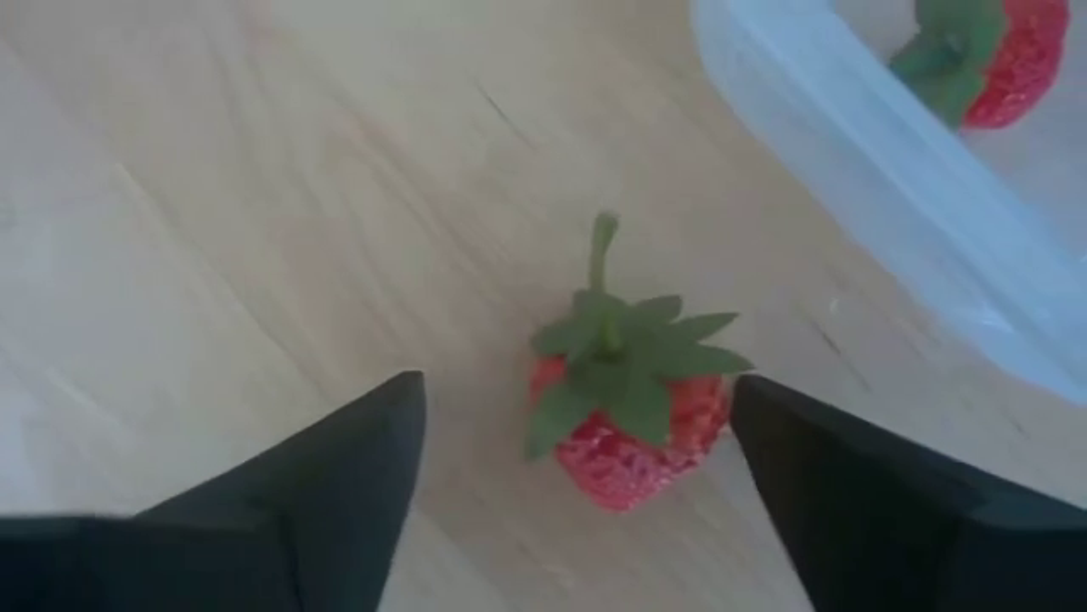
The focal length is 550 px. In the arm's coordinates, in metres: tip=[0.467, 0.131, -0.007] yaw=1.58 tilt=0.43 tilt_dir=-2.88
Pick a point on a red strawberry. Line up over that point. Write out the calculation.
Red strawberry: at (637, 417)
Going straight down, the gripper lands at: (595, 399)
Offset right in the picture ~ 0.008 m
Offset up in the picture ~ -0.003 m
Picture right, in the arm's axes = (cos(yaw), sin(yaw)) = (cos(1.58), sin(1.58)) = (-0.009, 1.000)
Picture up, in the arm's axes = (-sin(yaw), cos(yaw)) = (-1.000, -0.009)
Move = offset right * picture right + offset up * picture up = 0.008 * (-0.009, 1.000) + (-0.003) * (-1.000, -0.009) = (0.003, 0.008) m
Goal = tip + move = (0.467, 0.131) + (0.003, 0.008) = (0.470, 0.139) m
Length of the move = sqrt(0.003**2 + 0.008**2) = 0.009 m
Lined up already (within 0.02 m)? 0.009 < 0.02, so yes
